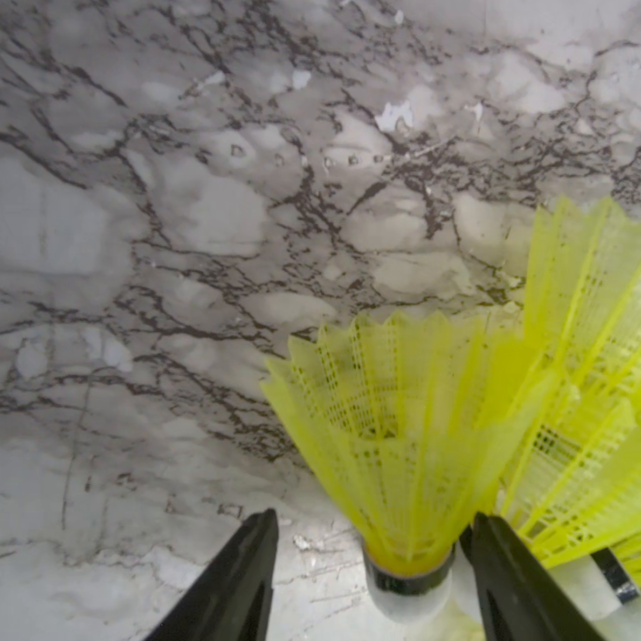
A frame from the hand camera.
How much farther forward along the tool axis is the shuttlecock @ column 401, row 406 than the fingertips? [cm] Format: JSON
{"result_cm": 3.2}
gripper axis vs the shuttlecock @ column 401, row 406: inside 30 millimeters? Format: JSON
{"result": true}
